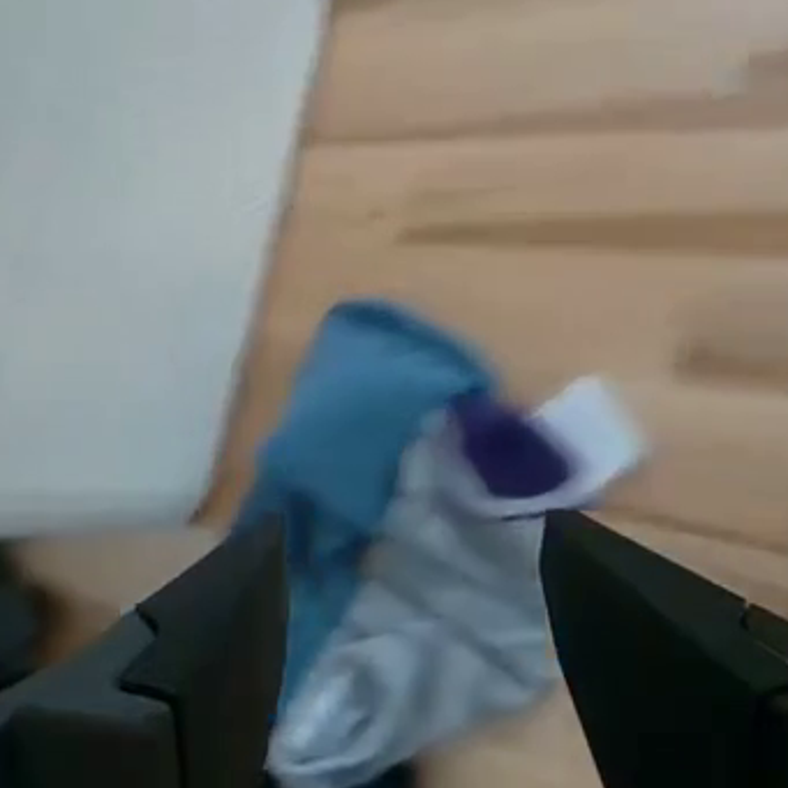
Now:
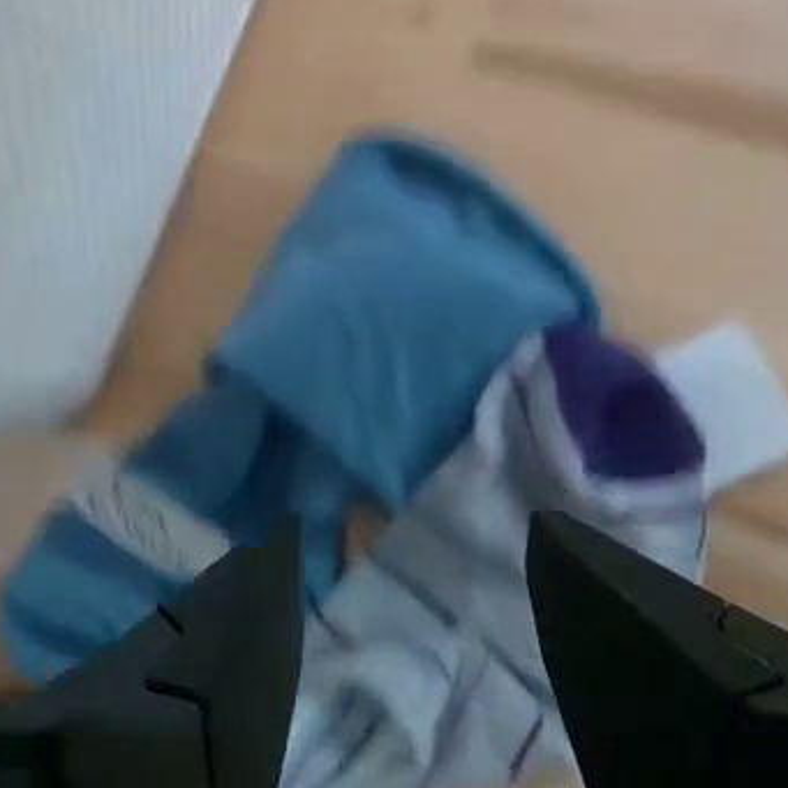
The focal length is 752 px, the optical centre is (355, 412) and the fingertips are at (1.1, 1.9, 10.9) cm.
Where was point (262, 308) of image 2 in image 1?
[285, 424]
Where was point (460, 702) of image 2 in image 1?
[435, 668]
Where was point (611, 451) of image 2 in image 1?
[501, 478]
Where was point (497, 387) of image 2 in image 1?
[421, 447]
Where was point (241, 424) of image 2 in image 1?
[279, 500]
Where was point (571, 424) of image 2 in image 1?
[476, 465]
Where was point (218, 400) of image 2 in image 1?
[265, 487]
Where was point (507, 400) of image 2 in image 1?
[430, 456]
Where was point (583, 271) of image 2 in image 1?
[485, 360]
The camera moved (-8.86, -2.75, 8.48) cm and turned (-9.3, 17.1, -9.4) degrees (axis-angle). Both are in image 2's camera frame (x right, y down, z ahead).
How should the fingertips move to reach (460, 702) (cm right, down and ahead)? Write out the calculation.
In image 1: (435, 668)
Lens distortion: small
Corrected for the turn = (435, 668) rotated by (9.3, -17.1, 9.4) degrees = (178, 532)
Shift in x = 178 − 460 = -282 px
Pixels from centre = 178 − 355 = -177 px
Depth = (focal length × move right − pixels from centre × move ahead) / shift = (752 × (-8.86) − (-177) × 8.48) / (-282) = (-6662.72 − (-1500.96)) / (-282) = -5161.76 / (-282) = 18.3 cm
Right of the camera = (x − centre x) × depth / focal length = (460 − 355) × 18.3 / 752 = 2.6 cm
Down from the camera = (y − centre y) × depth / focal length = (702 − 412) × 18.3 / 752 = 7.1 cm
Offset = (right, down, depth) − fingertips = (2.6, 7.1, 18.3) − (1.1, 1.9, 10.9) = (1.5, 5.2, 7.4) cm
Between the fingers? no
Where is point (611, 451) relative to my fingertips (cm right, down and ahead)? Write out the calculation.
In image 1: (501, 478)
Lens distortion: small
Corrected for the turn = (501, 478) rotated by (9.3, -17.1, 9.4) degrees = (272, 360)
Shift in x = 272 − 611 = -339 px
Pixels from centre = 272 − 355 = -83 px
Depth = (focal length × move right − pixels from centre × move ahead) / shift = (752 × (-8.86) − (-83) × 8.48) / (-339) = (-6662.72 − (-703.84)) / (-339) = -5958.88 / (-339) = 17.6 cm
Right of the camera = (x − centre x) × depth / focal length = (611 − 355) × 17.6 / 752 = 6.0 cm
Down from the camera = (y − centre y) × depth / focal length = (451 − 412) × 17.6 / 752 = 0.9 cm
Offset = (right, down, depth) − fingertips = (6.0, 0.9, 17.6) − (1.1, 1.9, 10.9) = (4.9, -1.0, 6.7) cm
Between the fingers? no
